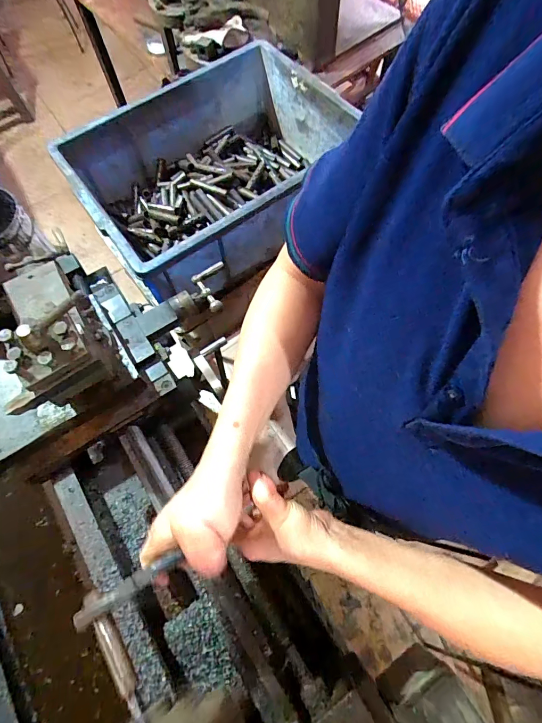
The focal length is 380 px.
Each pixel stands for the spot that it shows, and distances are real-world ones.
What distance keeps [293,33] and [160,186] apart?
0.606 metres

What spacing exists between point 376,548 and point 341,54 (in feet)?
4.206

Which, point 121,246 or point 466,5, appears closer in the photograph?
point 466,5

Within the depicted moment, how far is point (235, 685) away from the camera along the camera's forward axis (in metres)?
0.425

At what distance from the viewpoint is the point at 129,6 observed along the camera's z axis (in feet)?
3.786

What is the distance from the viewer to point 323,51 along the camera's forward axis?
3.451 feet

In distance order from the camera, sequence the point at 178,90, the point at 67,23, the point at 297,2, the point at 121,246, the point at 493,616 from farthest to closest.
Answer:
the point at 67,23 > the point at 297,2 > the point at 178,90 > the point at 121,246 > the point at 493,616

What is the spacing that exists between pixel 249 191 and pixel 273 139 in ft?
0.682

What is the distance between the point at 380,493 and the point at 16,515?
0.622m

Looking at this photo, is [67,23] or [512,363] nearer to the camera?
[512,363]

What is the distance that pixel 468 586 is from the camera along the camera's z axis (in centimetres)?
33.1

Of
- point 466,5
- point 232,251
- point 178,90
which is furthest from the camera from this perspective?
point 178,90

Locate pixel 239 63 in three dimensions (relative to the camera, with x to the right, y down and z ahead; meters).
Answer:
(-0.064, -0.610, 0.783)

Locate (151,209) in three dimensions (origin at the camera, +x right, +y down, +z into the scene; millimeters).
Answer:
(-232, -295, 743)

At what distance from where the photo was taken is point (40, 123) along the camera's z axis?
6.952 feet

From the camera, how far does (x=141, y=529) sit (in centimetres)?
49.4

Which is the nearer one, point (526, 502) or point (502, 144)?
point (502, 144)

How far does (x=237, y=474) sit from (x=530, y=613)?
0.859ft

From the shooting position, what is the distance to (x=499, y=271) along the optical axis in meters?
0.162

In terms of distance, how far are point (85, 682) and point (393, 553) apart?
0.526m

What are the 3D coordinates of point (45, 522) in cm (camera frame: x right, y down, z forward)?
(-38.1, 27.1, 64.8)

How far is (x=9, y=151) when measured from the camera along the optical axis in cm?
199.1

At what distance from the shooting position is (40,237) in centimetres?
151.6
